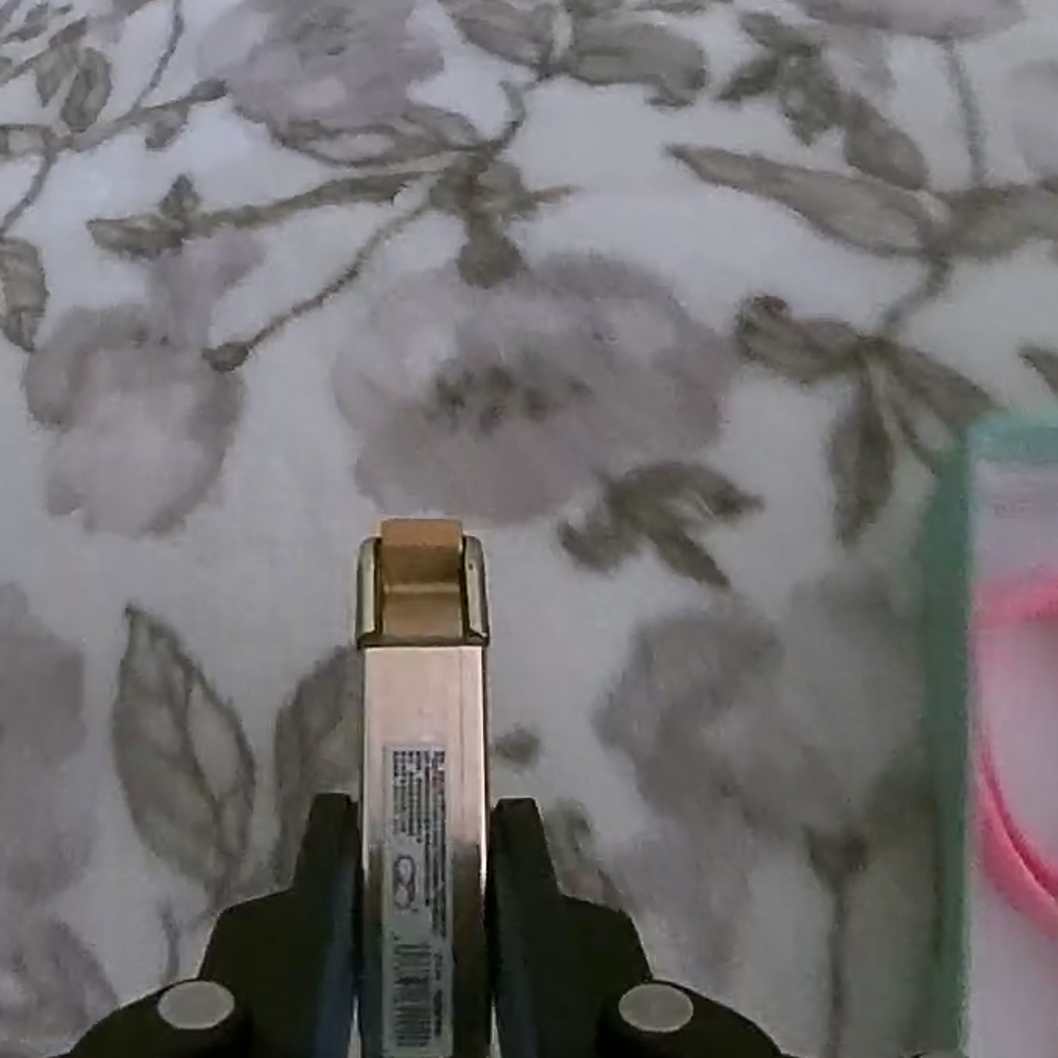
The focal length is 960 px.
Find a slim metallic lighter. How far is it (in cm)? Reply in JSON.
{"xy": [424, 616], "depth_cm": 11.8}
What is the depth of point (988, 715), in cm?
13.4
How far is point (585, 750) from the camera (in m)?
0.150
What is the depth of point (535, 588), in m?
0.161
